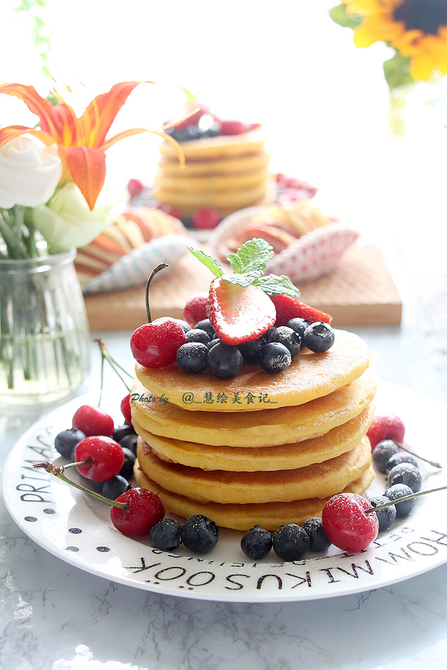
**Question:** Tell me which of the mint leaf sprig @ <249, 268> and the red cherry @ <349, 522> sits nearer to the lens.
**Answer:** The red cherry is nearer the lens.

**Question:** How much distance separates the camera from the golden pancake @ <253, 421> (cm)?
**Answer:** Maybe 42.4 centimetres.

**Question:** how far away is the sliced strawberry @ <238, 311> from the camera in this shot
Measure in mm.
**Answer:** Somewhere near 435 millimetres.

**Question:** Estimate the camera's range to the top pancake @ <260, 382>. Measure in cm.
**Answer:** Close to 42.8 centimetres.

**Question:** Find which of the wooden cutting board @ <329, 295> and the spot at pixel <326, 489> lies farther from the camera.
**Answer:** Looks like the wooden cutting board @ <329, 295>.

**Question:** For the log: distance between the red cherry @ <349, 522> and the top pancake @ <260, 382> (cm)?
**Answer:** I'd say 7.0 centimetres.

